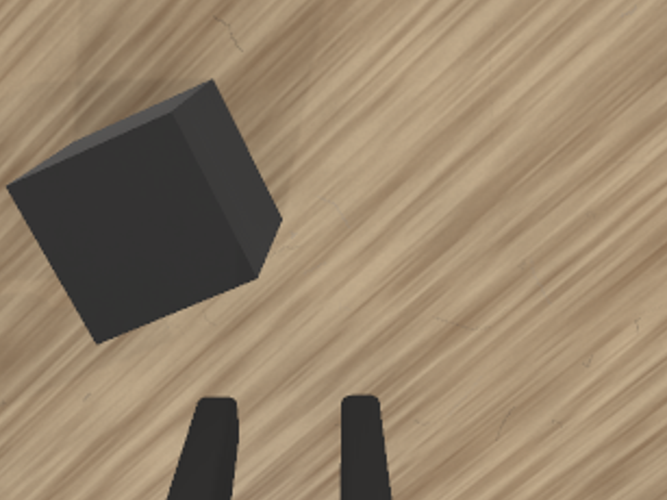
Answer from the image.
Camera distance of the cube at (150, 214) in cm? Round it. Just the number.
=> 16
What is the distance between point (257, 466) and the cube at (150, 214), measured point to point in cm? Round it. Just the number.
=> 8
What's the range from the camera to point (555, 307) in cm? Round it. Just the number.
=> 19
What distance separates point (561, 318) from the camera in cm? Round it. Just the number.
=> 19
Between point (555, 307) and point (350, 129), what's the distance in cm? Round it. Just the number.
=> 6
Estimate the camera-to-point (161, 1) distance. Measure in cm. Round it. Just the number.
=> 18
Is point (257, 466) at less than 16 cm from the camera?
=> no
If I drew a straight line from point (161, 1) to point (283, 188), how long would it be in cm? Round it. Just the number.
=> 4
